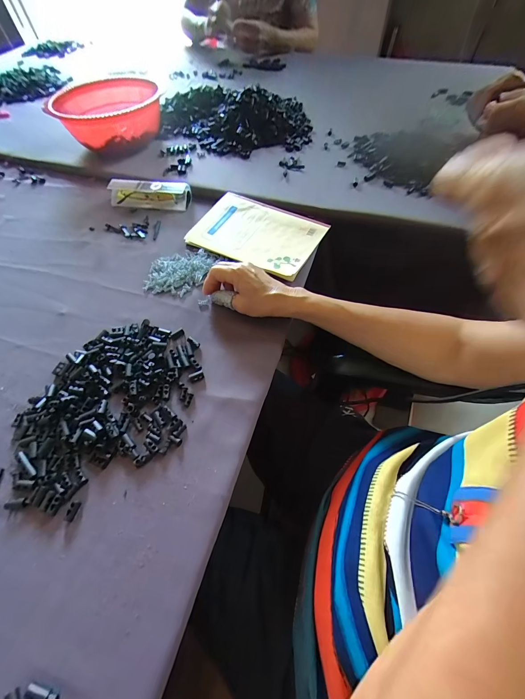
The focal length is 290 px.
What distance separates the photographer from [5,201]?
0.622 metres

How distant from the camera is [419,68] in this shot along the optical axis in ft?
3.202

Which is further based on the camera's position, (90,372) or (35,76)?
(35,76)

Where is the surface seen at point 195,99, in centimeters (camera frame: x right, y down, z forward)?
(-17.2, -64.8, 75.1)

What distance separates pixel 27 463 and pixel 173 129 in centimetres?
77.6

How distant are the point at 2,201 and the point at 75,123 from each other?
0.751 feet

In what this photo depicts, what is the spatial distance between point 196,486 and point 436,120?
0.970 metres

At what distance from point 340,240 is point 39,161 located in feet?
2.403

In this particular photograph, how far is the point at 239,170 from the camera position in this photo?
2.065ft

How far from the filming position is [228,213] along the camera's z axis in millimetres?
528

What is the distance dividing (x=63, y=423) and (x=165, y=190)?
447 millimetres

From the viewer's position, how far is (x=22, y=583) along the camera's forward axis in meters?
0.260

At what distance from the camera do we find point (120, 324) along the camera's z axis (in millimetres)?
413

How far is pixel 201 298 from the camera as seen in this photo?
0.432m

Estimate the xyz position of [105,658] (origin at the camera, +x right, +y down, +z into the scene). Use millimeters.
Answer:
(-125, 245, 230)

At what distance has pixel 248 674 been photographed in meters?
0.313

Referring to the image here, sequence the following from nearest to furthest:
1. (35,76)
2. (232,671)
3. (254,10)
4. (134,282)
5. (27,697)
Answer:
1. (27,697)
2. (232,671)
3. (134,282)
4. (35,76)
5. (254,10)

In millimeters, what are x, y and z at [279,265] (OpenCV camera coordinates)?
(26, -131, 451)

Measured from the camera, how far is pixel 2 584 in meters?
0.259

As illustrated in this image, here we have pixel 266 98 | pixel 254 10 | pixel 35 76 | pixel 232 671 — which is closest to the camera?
pixel 232 671

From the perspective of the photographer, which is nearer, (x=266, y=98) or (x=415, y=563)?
(x=415, y=563)

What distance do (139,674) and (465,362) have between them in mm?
415
